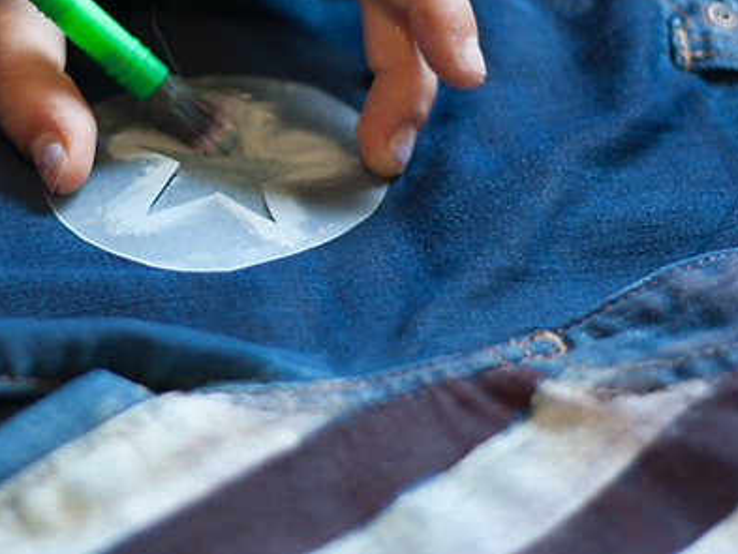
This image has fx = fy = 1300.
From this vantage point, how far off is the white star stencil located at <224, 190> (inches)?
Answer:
11.2 in.
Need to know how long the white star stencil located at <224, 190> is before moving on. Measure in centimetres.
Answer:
6.8 cm.
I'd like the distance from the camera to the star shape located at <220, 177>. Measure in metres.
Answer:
0.288 m.
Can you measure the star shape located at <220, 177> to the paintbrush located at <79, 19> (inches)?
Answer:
1.8 in.
